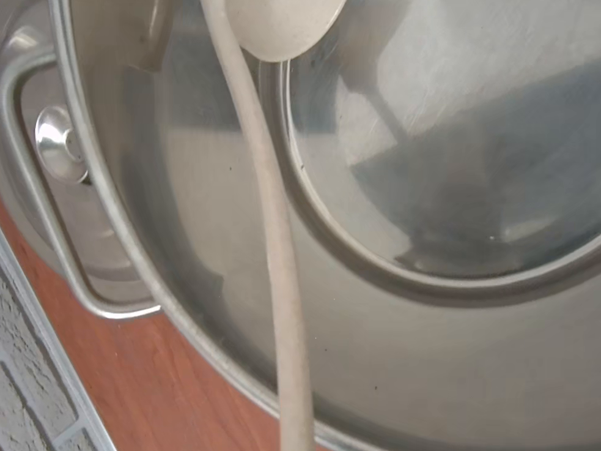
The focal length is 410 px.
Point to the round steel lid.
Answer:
[21, 117]

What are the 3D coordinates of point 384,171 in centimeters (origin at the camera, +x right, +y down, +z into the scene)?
(5.5, -3.1, 27.5)

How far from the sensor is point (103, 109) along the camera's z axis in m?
0.157

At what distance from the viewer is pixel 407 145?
268mm

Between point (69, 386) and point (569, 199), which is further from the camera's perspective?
point (69, 386)

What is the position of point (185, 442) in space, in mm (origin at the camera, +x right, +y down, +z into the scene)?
(-118, 208, 397)

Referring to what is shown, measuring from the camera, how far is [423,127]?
0.863 ft

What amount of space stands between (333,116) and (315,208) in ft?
0.190

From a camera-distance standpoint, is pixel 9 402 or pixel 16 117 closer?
pixel 16 117

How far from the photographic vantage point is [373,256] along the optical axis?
0.942 ft

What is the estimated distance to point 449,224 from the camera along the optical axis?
0.266 m

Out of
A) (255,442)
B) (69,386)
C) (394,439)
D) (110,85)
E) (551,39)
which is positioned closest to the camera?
(394,439)

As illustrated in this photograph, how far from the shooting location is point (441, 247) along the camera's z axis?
0.886ft

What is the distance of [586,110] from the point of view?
0.765 feet

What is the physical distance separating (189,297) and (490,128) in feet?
0.647

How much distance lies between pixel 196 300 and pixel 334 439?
0.072 meters

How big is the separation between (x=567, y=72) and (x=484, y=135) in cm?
4.9

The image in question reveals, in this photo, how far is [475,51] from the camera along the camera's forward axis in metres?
0.249
